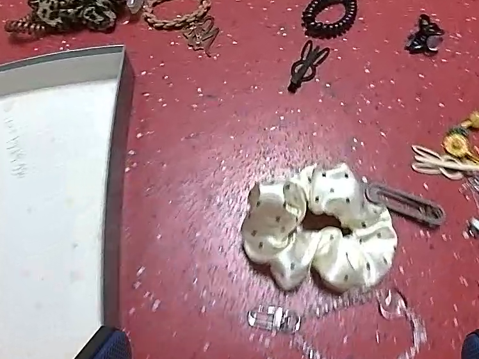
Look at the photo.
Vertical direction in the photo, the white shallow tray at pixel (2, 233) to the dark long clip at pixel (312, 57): up.
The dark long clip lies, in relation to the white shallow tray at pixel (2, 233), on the right side of it in the image.
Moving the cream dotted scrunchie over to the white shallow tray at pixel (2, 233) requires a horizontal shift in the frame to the left.
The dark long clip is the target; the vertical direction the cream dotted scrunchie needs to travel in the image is up.
